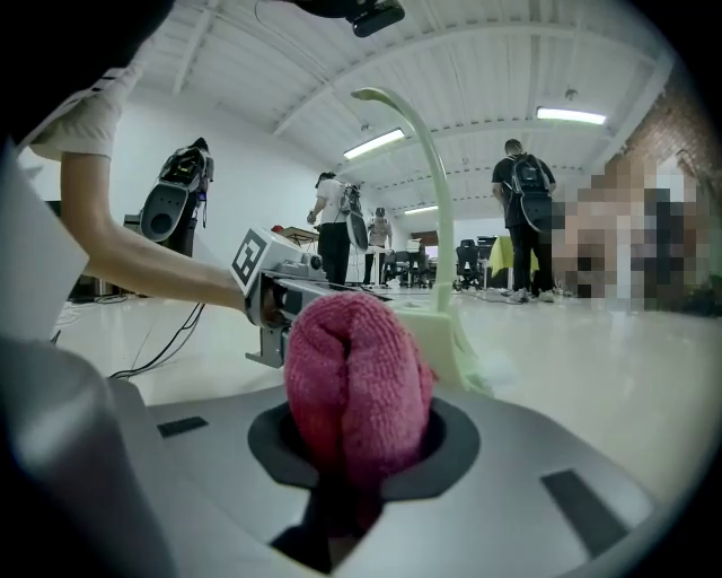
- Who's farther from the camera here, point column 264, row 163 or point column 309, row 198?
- point column 309, row 198
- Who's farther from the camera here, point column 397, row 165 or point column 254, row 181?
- point column 397, row 165
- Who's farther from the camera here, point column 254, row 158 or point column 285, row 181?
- point column 285, row 181
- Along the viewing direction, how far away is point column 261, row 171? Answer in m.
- 2.10 metres
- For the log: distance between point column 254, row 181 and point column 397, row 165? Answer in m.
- 2.98 metres
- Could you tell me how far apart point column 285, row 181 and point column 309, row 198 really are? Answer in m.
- 0.54 metres
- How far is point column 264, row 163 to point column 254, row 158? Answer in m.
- 0.18 metres
